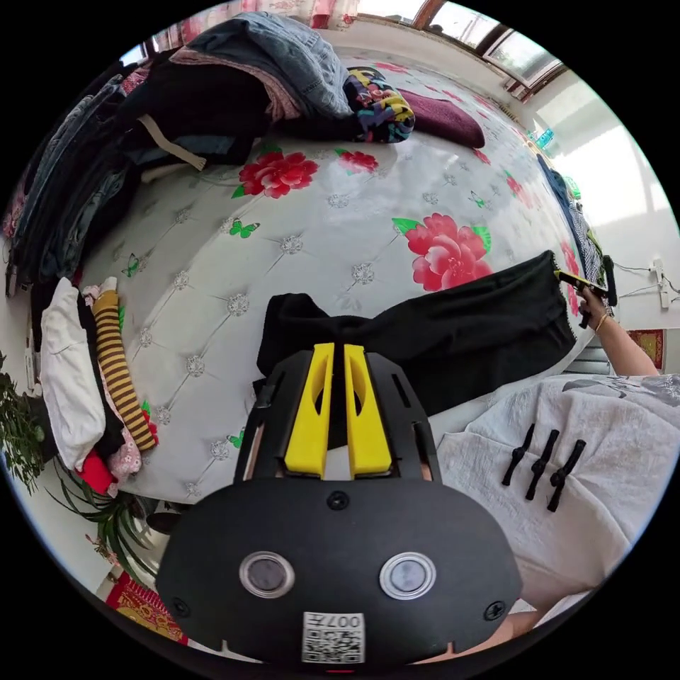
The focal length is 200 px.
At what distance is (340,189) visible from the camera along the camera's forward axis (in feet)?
1.028

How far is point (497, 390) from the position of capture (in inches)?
13.39

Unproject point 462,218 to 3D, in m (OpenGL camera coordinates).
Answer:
(0.272, 0.285, -0.348)

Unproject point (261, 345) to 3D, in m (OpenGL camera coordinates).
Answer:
(-0.122, 0.000, -0.286)

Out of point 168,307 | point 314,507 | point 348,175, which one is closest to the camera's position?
point 314,507

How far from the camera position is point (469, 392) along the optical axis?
32.9cm

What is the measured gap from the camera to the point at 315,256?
304 mm

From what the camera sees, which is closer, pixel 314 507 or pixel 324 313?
pixel 314 507

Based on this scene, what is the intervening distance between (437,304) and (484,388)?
7.69 inches

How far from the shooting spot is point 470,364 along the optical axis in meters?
0.327

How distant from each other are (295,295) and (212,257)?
17.0 centimetres

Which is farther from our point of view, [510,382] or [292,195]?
[510,382]

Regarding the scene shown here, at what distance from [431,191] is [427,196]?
0.087 ft

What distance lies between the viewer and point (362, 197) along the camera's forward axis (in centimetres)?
31.8

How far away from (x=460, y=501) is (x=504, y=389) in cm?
44.1

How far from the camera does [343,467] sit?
29.4 cm

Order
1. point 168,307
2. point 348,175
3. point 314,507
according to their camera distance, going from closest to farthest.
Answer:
point 314,507
point 168,307
point 348,175

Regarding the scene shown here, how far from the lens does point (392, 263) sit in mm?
321

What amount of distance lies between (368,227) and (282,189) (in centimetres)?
18.1

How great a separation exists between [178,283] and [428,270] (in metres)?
0.448

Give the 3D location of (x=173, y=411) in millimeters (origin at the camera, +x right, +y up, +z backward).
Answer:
(-297, -118, -265)

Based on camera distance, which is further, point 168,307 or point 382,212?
point 382,212

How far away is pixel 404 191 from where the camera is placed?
1.085ft
